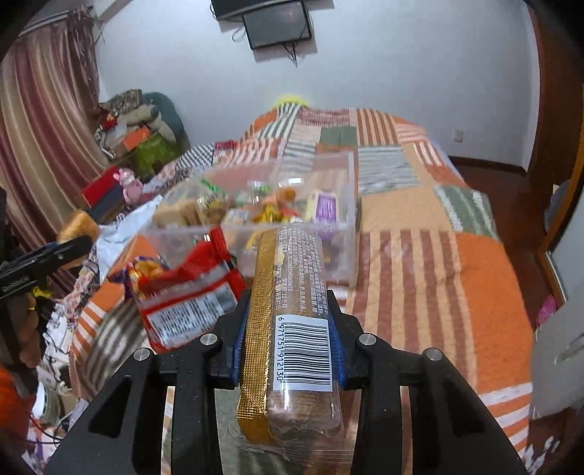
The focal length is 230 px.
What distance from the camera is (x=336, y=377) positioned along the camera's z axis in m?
0.070

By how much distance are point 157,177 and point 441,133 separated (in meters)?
1.925

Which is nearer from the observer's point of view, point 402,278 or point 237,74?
point 402,278

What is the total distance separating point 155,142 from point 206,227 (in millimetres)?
1628

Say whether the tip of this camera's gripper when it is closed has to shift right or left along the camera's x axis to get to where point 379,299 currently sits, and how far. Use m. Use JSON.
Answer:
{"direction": "right", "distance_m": 0.085}

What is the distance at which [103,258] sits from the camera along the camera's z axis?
1.991ft

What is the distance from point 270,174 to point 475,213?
0.977 ft

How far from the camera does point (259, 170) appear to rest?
315mm

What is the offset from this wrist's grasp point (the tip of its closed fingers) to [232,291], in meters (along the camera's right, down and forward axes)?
(-0.046, 0.005, 0.056)

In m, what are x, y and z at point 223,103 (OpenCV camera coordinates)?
(-0.456, -1.018, 1.388)

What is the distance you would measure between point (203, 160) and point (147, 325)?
1010mm

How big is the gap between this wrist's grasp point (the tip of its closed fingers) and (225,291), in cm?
7.4

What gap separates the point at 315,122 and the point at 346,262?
599 millimetres

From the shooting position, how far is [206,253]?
0.179 m

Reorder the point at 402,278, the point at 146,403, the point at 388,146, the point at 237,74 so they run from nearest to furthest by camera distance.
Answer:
the point at 146,403 → the point at 402,278 → the point at 388,146 → the point at 237,74

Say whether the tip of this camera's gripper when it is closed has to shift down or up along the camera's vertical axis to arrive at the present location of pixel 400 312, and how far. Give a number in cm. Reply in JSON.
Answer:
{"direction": "down", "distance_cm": 2.5}

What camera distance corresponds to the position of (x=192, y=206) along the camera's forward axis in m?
0.259

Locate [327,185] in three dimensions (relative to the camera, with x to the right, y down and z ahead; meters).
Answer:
(0.059, -0.080, 0.305)

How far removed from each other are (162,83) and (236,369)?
2.020 meters

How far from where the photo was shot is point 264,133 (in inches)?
24.38

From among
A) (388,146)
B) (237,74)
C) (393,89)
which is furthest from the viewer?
(237,74)

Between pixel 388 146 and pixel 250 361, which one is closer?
pixel 250 361

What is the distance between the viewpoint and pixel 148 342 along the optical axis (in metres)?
0.193

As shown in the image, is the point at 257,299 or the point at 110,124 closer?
the point at 257,299

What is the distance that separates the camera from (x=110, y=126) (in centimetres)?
128.8

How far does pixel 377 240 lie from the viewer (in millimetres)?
236

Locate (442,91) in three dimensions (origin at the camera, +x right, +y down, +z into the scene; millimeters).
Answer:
(1065, -1022, 986)
